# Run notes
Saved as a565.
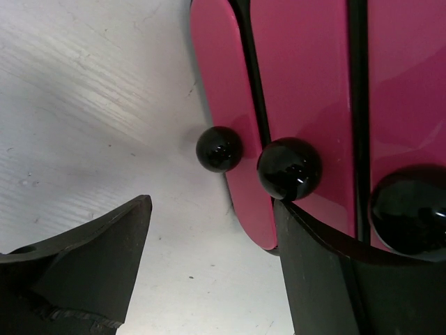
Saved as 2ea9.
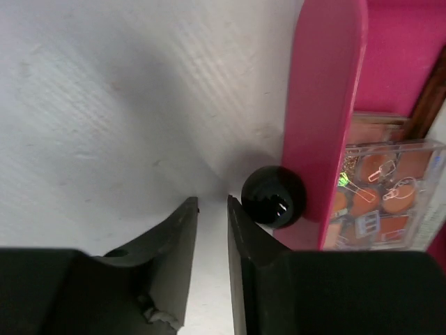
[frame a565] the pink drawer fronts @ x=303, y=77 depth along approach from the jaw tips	2.3 cm
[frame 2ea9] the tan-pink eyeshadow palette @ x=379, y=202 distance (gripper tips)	9.0 cm
